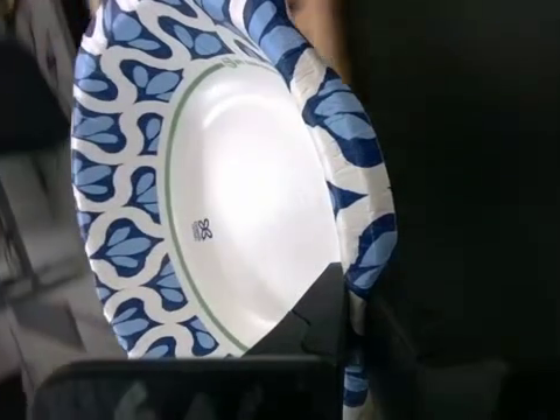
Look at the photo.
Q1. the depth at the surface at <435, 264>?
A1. 25.6 centimetres.

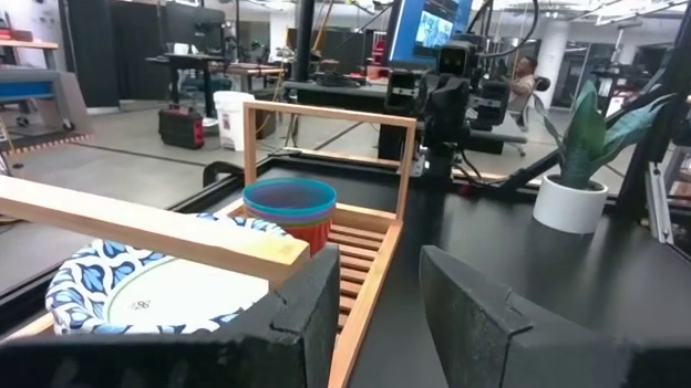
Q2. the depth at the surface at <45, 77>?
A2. 358.5 centimetres.

